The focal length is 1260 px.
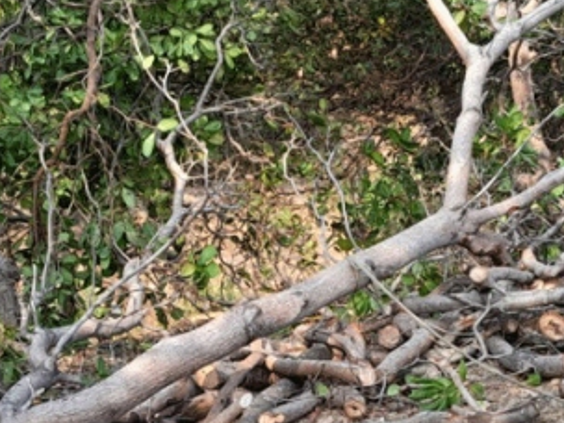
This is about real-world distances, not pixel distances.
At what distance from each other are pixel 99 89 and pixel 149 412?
2.32 meters

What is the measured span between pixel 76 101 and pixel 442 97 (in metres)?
4.53

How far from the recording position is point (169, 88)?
7614 mm

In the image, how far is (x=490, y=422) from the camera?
5.02 m

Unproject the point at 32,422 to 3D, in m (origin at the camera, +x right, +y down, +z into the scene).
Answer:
(-1.00, 0.84, 5.03)

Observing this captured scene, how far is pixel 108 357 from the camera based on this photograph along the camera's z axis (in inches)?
288

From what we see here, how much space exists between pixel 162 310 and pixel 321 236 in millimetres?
1024

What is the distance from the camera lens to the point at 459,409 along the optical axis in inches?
204

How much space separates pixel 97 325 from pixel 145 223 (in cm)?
135

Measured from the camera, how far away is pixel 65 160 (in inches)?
289

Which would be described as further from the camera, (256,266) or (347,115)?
(347,115)

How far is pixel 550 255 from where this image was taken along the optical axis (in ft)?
22.5

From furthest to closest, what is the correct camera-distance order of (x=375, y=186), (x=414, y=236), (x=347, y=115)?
(x=347, y=115) → (x=375, y=186) → (x=414, y=236)

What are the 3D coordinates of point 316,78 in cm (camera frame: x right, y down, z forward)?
(28, -108, 1017)

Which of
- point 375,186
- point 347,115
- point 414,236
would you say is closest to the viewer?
point 414,236

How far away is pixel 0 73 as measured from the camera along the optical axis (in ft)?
24.3

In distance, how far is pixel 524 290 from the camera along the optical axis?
20.4 ft

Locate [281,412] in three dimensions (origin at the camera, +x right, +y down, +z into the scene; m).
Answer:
(0.00, 0.87, 5.44)

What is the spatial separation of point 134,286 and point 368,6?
450 cm

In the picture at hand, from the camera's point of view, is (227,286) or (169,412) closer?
(169,412)

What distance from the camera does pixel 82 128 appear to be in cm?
716

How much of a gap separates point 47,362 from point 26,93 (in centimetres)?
185

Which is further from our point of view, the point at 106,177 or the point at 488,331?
the point at 106,177
